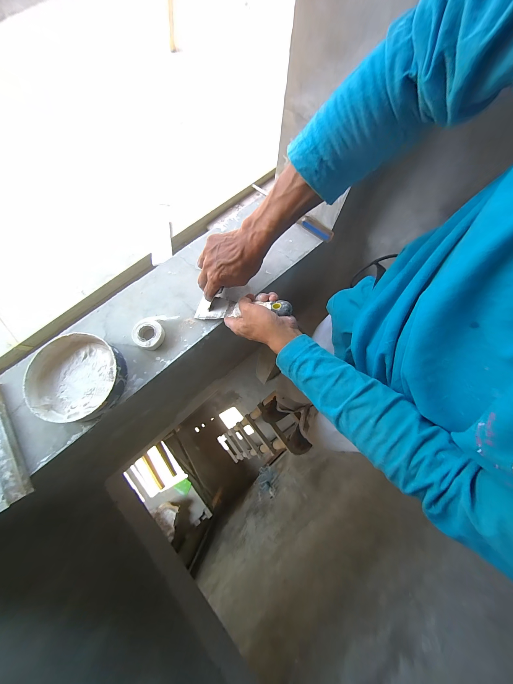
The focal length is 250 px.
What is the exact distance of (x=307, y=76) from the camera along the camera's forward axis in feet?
1.17

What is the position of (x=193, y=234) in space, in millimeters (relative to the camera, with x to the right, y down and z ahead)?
(-203, -346, 788)

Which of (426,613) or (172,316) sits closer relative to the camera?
(172,316)

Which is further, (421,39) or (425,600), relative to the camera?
(425,600)

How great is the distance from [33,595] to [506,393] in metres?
0.85

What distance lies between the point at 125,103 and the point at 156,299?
67.84 inches

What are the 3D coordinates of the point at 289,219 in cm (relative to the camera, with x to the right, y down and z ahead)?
(4.4, -16.3, 32.7)

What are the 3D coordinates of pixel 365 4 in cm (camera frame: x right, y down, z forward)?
(12.1, -37.6, 27.4)

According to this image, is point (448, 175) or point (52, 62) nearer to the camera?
point (448, 175)

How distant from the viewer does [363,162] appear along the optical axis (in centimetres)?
27.2

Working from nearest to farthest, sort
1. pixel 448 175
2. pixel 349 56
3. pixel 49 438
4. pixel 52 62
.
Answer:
1. pixel 349 56
2. pixel 448 175
3. pixel 49 438
4. pixel 52 62

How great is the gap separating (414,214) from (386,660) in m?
1.17

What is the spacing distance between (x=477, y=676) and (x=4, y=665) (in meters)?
0.96

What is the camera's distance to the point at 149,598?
2.399ft

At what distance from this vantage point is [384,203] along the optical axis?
49.1 cm

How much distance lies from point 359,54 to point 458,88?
0.720 ft

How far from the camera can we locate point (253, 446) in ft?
8.83

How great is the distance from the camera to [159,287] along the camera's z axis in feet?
1.61

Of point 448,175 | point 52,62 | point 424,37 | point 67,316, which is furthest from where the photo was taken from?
point 52,62

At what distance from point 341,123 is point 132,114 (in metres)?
1.90

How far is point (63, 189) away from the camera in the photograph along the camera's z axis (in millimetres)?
1392

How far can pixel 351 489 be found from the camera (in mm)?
1430

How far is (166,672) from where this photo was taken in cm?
62.9
